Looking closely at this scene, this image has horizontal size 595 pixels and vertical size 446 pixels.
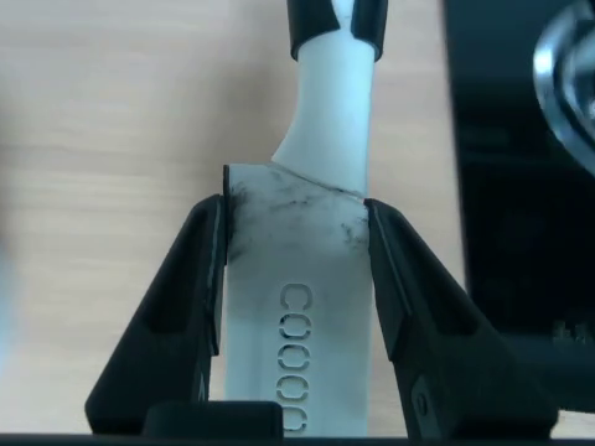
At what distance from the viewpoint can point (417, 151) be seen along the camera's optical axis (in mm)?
353

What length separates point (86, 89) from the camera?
0.377 meters

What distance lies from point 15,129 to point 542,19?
1.670ft

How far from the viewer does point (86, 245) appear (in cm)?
31.3

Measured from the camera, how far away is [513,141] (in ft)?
1.159

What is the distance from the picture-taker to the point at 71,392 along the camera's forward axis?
0.269 m

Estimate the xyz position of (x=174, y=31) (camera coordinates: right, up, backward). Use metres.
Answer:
(-0.128, 0.198, -0.408)

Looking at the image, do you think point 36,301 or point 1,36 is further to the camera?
point 1,36

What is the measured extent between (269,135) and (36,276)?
0.733 feet

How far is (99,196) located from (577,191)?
38.7cm

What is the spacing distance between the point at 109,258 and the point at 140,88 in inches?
6.78

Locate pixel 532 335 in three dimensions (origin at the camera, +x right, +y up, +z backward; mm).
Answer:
(162, -78, -293)

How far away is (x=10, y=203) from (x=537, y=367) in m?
0.424

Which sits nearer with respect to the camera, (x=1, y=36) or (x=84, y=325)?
(x=84, y=325)

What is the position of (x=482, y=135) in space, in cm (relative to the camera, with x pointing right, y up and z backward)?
(15.7, 7.5, -35.7)

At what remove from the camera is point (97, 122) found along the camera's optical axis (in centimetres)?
36.2

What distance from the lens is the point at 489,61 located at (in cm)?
38.6

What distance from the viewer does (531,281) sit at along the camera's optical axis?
1.008ft

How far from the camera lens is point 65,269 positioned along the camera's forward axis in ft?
1.000
